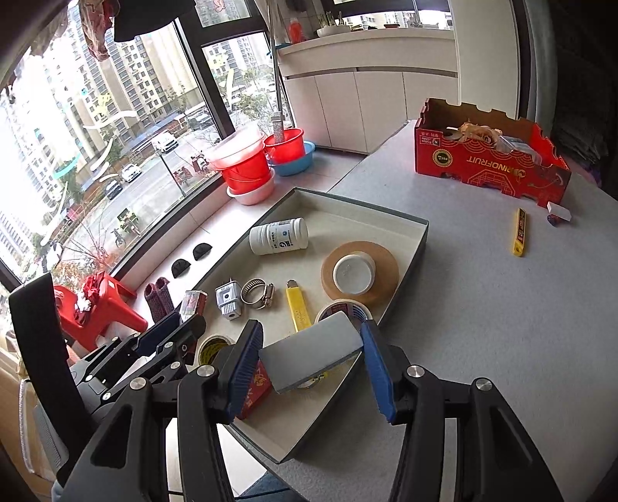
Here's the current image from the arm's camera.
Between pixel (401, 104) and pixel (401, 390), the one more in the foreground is pixel (401, 390).
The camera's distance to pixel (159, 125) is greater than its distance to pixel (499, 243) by 80 centimeters.
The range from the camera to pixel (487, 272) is 22 centimeters.
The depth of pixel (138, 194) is 114 centimeters.
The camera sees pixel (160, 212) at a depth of 129 centimeters.
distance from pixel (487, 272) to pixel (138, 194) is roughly 164 centimeters
